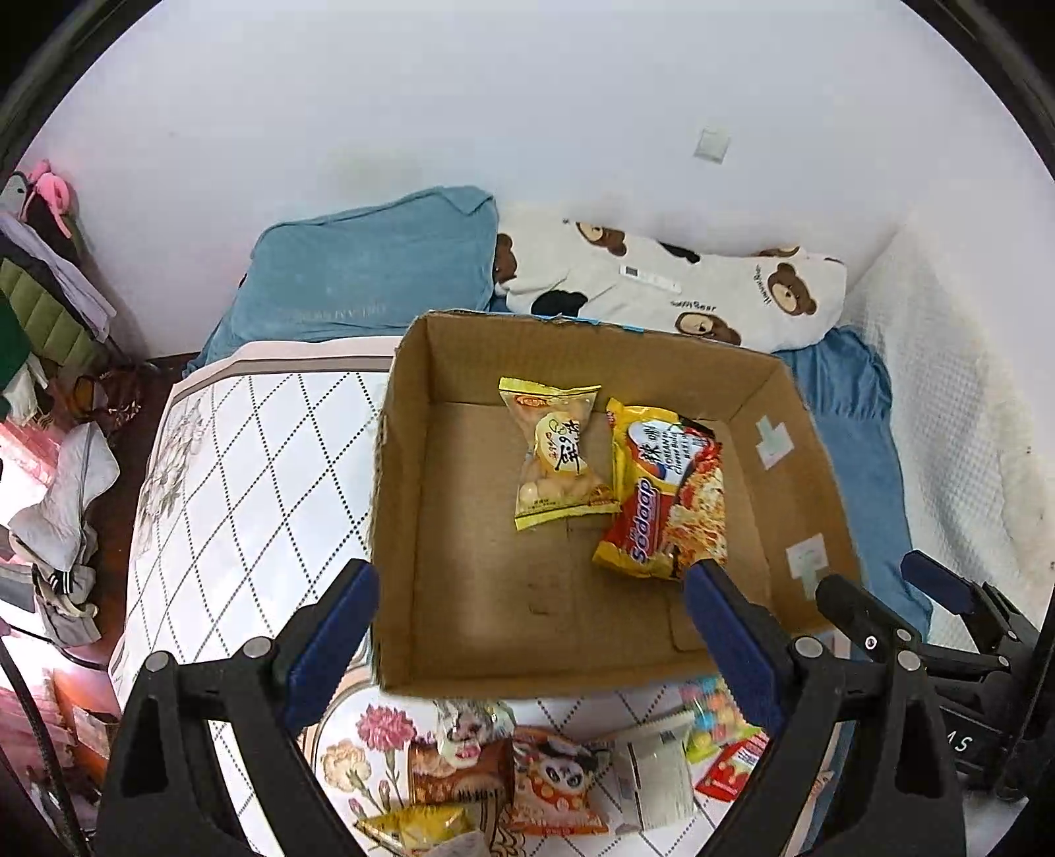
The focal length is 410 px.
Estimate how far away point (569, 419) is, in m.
0.294
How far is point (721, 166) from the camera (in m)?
0.652
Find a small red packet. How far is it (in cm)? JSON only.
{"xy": [734, 766], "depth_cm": 21.8}
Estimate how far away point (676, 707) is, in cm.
23.8
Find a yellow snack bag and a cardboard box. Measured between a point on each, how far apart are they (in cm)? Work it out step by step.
Yellow snack bag: at (558, 486), depth ≈ 28.5 cm
Cardboard box: at (488, 608), depth ≈ 25.3 cm
Difference across the image ≈ 9.2 cm
Depth difference = 28.5 - 25.3 = 3.2 cm
Total distance = √(difference across the image² + depth difference²) = √(9.2² + 3.2²) = 9.7 cm
